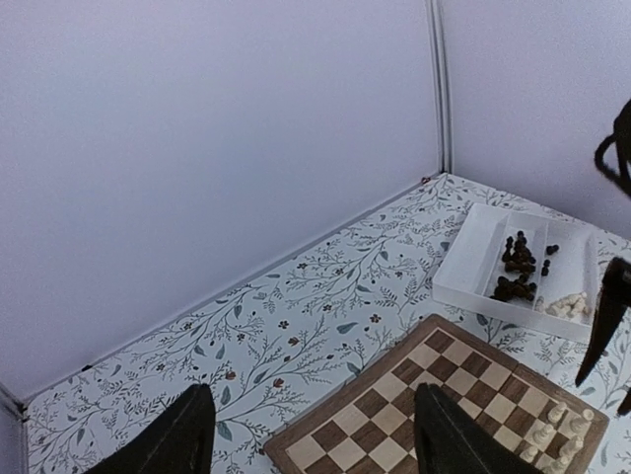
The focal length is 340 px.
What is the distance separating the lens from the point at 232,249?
608 mm

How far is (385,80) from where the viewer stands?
0.683 meters

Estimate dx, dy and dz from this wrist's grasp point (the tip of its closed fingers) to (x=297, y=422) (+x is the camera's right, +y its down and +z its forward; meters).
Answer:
(-0.018, 0.165, 0.250)

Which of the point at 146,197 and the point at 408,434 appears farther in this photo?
the point at 146,197

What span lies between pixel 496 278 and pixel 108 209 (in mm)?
630

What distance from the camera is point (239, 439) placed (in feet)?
1.161

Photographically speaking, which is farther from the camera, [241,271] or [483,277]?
[241,271]

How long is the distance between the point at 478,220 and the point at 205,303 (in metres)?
0.562

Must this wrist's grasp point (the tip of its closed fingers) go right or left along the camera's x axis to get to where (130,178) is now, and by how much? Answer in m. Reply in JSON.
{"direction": "left", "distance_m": 0.278}

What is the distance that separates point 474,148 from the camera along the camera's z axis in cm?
80.1

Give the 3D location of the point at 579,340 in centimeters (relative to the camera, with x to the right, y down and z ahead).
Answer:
(37.2, 15.0, 35.1)

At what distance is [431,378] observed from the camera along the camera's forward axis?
0.356 m

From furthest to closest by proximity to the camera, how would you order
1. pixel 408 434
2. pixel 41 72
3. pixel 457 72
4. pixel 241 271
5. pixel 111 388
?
1. pixel 457 72
2. pixel 241 271
3. pixel 111 388
4. pixel 41 72
5. pixel 408 434

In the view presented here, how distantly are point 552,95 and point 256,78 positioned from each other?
2.003ft

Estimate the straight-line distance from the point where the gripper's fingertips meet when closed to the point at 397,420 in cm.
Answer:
29.0

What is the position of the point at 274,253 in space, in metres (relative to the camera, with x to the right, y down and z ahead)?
(-0.076, 0.042, 0.667)

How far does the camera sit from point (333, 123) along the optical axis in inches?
25.36

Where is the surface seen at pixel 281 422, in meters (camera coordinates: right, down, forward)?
(-0.038, 0.234, 0.370)

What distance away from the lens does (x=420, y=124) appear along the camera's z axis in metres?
0.793

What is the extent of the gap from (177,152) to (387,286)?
40.2cm

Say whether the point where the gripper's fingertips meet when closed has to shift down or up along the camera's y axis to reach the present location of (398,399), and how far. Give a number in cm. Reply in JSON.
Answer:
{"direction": "down", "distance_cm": 13.9}

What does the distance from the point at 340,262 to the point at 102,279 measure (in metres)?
0.424

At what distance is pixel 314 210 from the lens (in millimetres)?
691

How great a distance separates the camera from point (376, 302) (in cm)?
51.6

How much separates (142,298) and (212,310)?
0.422 feet

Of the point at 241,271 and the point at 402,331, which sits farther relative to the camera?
the point at 241,271

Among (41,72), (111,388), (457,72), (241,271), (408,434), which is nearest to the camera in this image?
(408,434)
